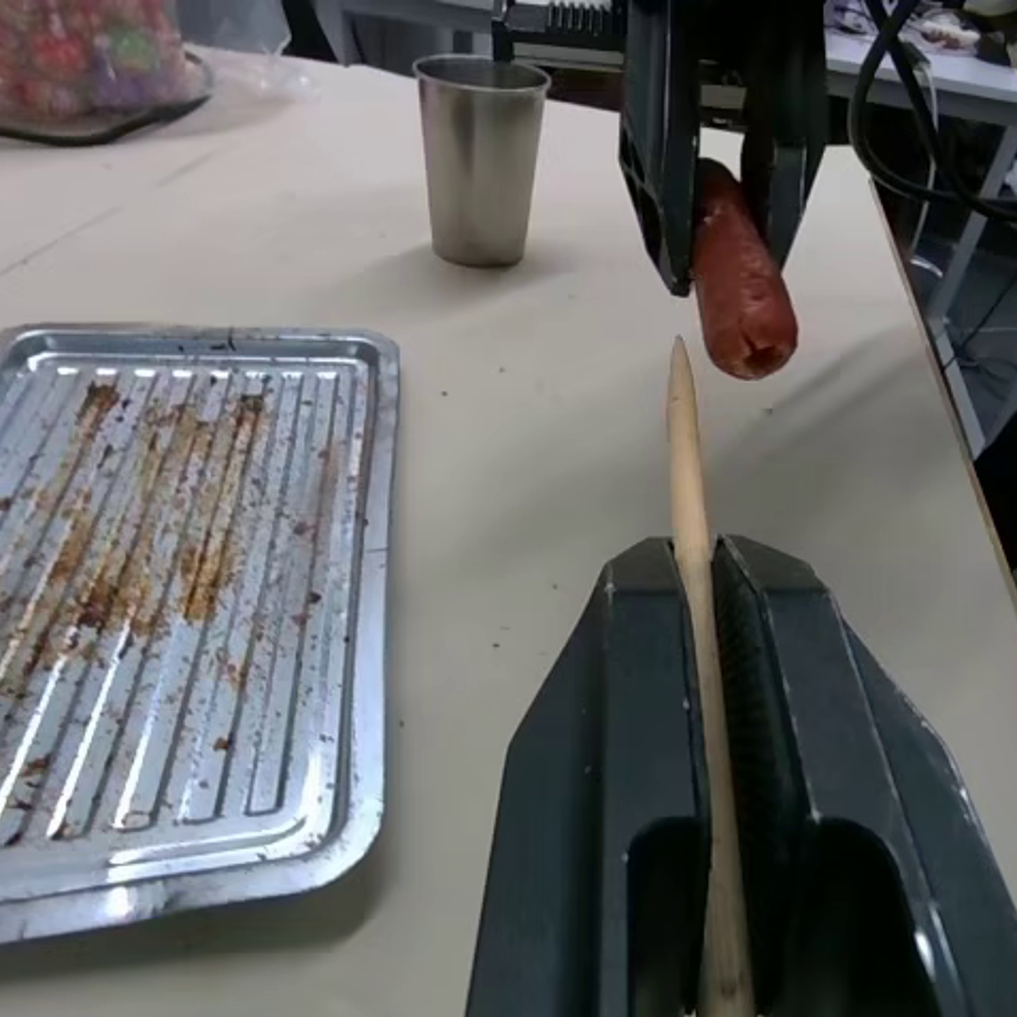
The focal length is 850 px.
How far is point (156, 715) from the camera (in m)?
0.197
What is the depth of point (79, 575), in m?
0.228
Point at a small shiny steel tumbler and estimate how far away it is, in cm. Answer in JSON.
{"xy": [481, 156], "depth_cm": 38.6}
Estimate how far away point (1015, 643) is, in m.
0.255
